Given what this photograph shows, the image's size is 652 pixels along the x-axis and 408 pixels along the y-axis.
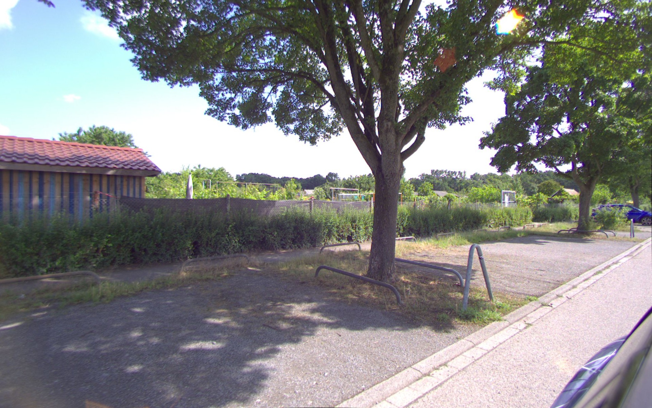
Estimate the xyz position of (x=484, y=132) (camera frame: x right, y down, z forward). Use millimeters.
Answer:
(8764, -3534, 18206)

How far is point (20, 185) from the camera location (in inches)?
329

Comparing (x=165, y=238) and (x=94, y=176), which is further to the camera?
(x=94, y=176)

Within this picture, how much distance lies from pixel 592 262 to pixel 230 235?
954cm

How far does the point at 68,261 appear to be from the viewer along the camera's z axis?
672 cm

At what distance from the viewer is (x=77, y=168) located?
8801 mm

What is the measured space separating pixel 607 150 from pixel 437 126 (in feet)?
31.7

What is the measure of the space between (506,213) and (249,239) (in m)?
17.9

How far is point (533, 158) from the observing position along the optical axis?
18567 mm

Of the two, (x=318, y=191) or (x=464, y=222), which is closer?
(x=464, y=222)

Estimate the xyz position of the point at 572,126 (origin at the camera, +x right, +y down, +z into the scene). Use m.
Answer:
(11.08, -3.10, 14.91)

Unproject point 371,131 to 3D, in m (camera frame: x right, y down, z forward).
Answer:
(0.90, -1.21, 6.12)

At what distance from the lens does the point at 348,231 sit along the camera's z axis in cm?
1239

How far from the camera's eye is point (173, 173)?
29.1 m

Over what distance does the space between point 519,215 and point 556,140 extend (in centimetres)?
1085

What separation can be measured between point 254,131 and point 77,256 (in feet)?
15.8

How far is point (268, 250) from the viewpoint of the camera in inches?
393

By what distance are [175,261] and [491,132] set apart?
55.1 feet

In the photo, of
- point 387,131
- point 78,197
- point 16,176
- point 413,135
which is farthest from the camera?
point 78,197

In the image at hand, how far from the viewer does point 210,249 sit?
28.7ft

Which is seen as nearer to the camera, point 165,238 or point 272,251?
point 165,238

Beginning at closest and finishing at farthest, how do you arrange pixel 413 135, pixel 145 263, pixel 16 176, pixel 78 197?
1. pixel 413 135
2. pixel 145 263
3. pixel 16 176
4. pixel 78 197

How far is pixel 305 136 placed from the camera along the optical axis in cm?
1023
